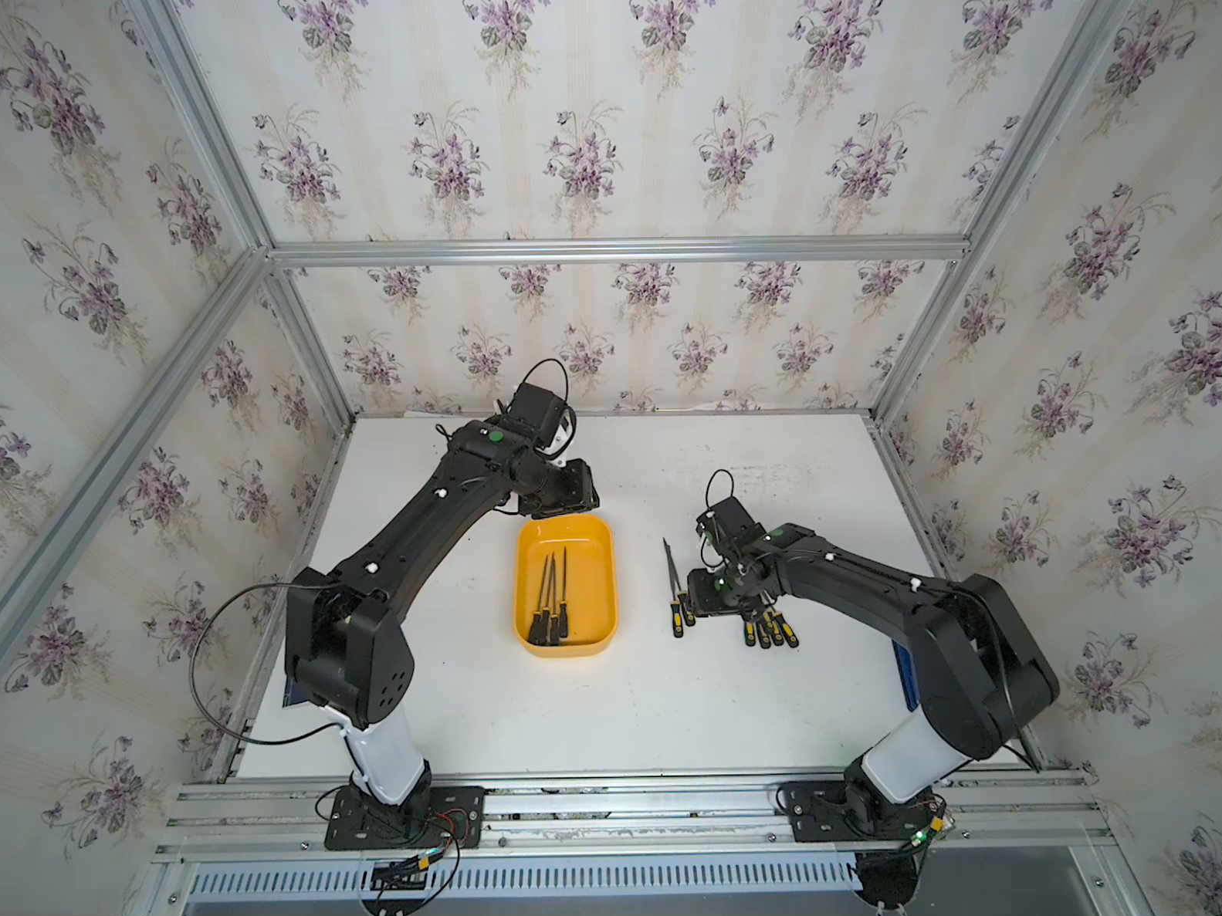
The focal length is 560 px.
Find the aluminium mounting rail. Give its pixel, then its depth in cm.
(705, 814), 76.4 cm
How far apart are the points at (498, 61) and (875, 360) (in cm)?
89.6
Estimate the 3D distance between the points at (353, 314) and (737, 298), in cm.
73.2
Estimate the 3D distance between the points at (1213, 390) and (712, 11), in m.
0.754
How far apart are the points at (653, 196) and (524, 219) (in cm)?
21.9
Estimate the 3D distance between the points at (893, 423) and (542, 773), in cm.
102.1
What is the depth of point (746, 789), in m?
0.786
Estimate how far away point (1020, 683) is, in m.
0.468
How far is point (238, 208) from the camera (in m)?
0.877
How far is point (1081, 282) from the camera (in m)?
0.788
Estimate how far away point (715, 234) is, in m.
0.976
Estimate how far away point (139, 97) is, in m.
0.722
